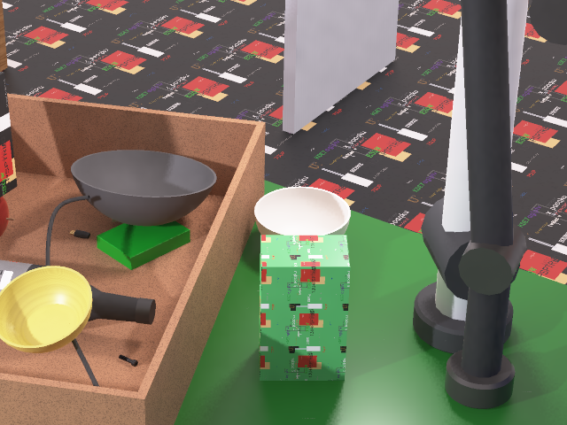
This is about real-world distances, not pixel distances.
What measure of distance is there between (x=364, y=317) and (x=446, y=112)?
219.5 centimetres

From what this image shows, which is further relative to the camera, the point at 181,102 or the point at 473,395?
the point at 181,102

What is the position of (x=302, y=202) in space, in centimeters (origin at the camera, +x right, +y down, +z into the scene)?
(2.5, -1.4, 205.5)

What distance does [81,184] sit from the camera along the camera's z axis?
1959 millimetres

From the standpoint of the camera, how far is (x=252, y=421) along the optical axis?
5.645 feet

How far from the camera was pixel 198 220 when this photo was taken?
6.787 ft

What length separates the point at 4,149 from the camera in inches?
76.50

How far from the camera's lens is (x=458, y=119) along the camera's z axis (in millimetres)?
1710

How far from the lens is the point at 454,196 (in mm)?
1757

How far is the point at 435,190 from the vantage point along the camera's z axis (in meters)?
3.693

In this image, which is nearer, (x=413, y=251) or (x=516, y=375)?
(x=516, y=375)

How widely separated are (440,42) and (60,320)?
2828 mm

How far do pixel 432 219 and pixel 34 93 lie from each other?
7.949 feet

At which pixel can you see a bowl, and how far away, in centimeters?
(302, 212), 205.6 centimeters

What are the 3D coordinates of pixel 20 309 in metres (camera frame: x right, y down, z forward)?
(-0.292, 0.108, 1.727)

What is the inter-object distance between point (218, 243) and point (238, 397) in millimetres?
194

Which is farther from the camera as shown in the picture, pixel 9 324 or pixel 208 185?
pixel 208 185

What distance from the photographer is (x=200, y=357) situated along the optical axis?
1818mm
